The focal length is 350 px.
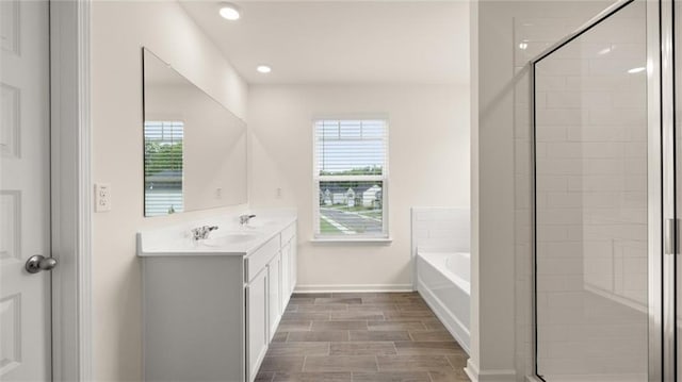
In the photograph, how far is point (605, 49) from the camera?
5.27ft

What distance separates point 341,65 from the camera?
3527 mm

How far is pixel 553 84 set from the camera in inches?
74.2

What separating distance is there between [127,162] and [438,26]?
234cm

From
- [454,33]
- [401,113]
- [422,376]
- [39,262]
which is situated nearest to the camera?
[39,262]

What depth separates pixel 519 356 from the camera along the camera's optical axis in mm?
2049

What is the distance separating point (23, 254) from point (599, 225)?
96.0 inches

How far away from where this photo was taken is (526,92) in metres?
2.04

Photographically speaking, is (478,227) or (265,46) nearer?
(478,227)

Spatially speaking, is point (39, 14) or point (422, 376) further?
point (422, 376)

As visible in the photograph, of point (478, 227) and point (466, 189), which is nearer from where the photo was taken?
point (478, 227)

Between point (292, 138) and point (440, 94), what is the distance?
5.99 feet

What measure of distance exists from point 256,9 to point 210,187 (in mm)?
1424

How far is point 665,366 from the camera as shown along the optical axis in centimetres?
133

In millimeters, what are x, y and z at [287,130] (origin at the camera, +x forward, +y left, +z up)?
(4148, 636, 718)

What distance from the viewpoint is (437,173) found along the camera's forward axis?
4164mm

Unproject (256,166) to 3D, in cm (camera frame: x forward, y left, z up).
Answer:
(414, 100, 29)

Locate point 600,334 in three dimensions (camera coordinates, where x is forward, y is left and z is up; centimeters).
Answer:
(165, -122, -68)

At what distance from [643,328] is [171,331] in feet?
7.28

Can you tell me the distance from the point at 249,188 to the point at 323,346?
6.89 ft

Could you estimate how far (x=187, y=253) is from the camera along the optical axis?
189 cm

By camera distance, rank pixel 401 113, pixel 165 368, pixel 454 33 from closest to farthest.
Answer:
pixel 165 368 < pixel 454 33 < pixel 401 113

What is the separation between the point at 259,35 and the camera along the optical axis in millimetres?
2854
